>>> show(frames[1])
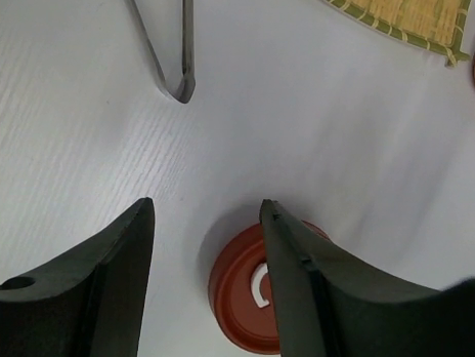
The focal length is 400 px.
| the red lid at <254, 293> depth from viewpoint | 33.0 centimeters |
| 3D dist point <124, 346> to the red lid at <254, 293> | 23.9 centimeters |
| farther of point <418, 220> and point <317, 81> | point <418, 220> |
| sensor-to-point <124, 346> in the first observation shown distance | 10.0 centimeters |
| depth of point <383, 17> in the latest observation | 33.6 centimeters |
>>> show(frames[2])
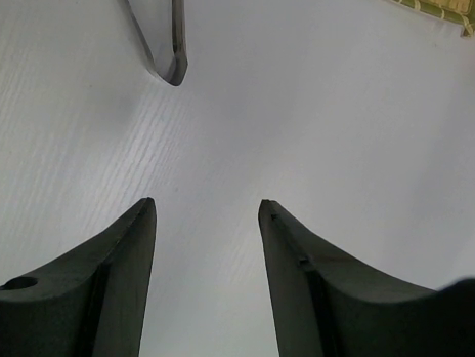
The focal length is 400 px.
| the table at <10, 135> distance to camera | 23.8 centimeters |
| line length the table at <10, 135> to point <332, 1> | 24.5 centimeters |
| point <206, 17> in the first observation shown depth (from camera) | 28.9 centimeters |
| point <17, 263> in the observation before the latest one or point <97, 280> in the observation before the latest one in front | point <97, 280> in the observation before the latest one |
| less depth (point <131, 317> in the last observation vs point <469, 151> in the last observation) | point <131, 317> in the last observation |
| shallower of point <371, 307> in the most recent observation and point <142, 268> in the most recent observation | point <371, 307> in the most recent observation |
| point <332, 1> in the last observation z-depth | 29.6 centimeters |
